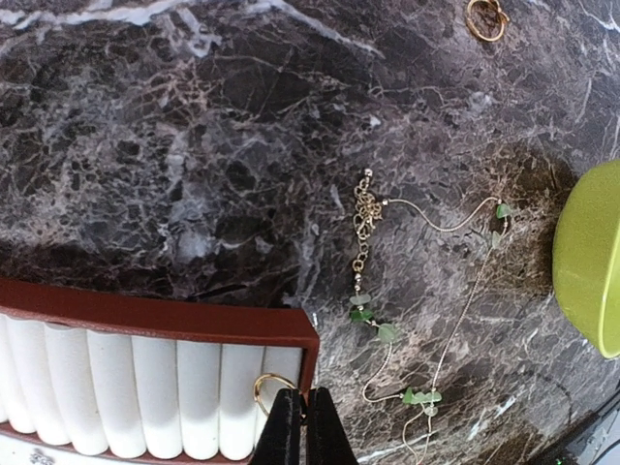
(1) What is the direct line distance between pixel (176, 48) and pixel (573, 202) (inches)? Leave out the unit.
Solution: 7.4
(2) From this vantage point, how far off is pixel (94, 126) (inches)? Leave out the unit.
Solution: 3.6
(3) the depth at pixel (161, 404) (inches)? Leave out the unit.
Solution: 3.7
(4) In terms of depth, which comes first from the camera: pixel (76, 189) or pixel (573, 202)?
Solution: pixel (76, 189)
